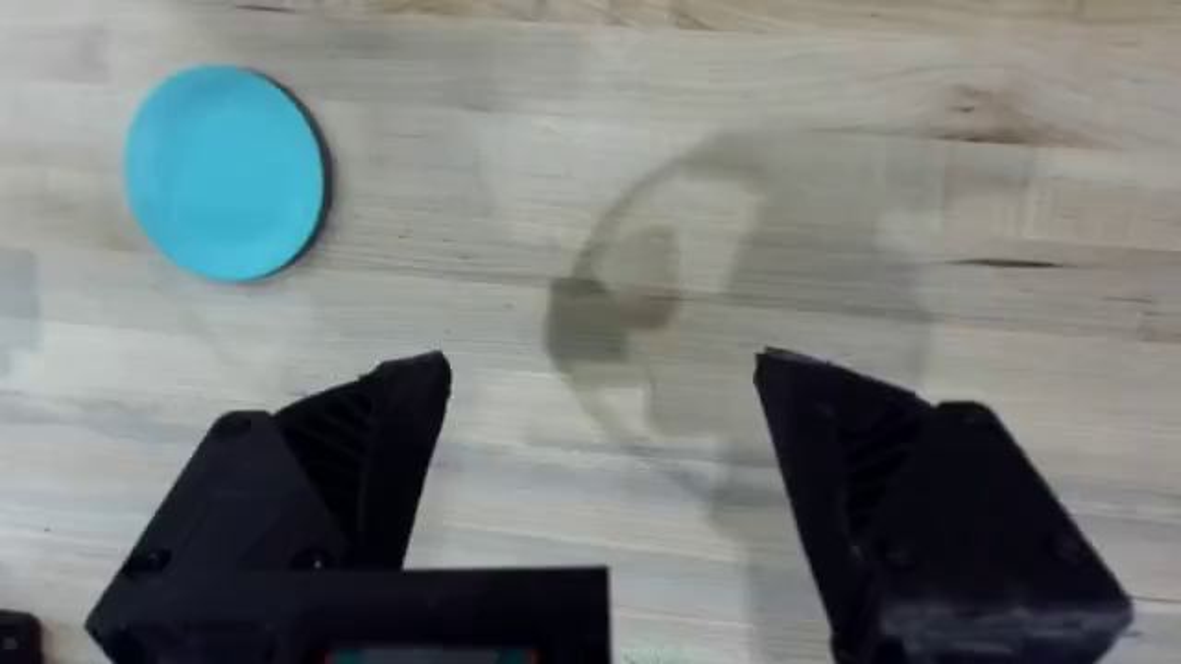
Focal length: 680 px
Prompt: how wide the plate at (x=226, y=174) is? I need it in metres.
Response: 0.119 m

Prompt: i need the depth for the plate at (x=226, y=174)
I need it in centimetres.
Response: 36.9 cm

